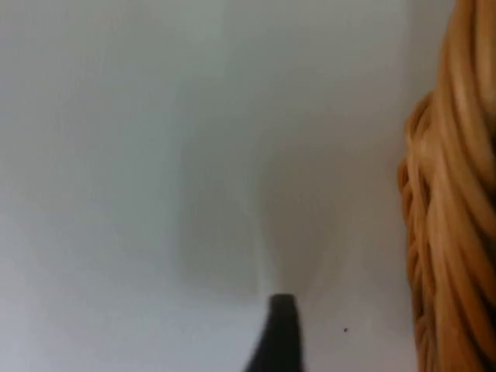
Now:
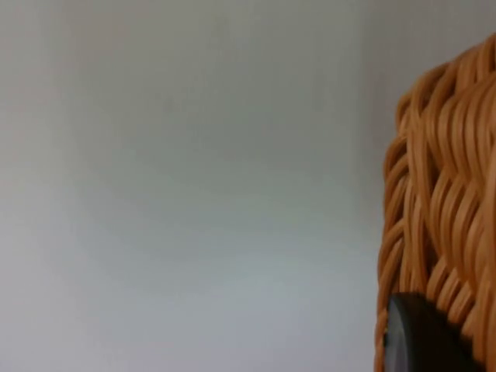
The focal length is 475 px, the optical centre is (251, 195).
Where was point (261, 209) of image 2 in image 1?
out of view
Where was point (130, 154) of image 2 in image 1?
out of view
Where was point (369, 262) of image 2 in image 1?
out of view
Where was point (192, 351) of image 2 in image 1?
out of view
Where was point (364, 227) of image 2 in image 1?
out of view
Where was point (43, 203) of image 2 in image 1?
out of view
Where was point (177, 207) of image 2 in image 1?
out of view
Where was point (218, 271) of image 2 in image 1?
out of view
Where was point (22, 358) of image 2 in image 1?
out of view
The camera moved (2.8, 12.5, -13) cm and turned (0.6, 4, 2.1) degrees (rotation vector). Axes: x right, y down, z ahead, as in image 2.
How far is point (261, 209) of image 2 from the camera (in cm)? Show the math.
Match in image 1: out of view, so can't triangulate
Estimated depth: about 30.4 cm
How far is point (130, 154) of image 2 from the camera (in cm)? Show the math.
Match in image 1: out of view, so can't triangulate
Estimated depth: about 27.9 cm
